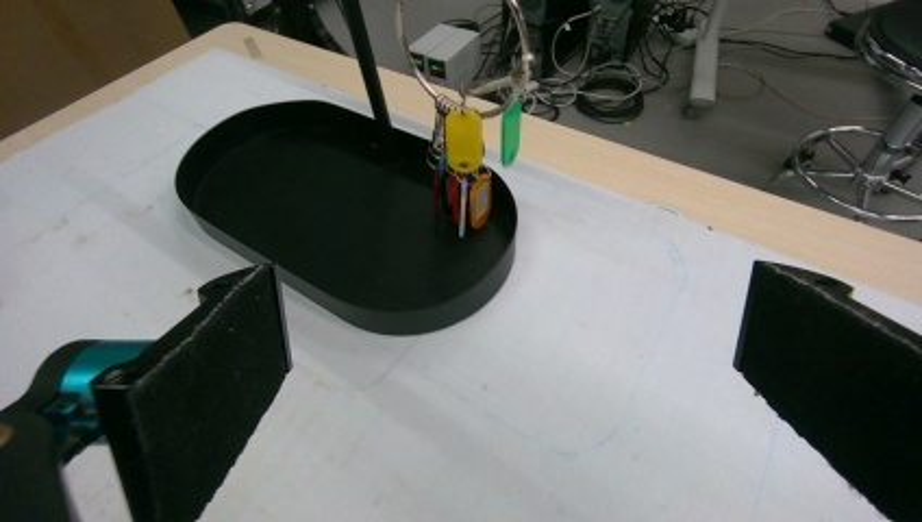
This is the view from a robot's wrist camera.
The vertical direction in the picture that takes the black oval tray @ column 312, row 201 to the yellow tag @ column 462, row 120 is up.
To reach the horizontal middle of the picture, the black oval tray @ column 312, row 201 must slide right.
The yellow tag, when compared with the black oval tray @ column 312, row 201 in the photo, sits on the right.
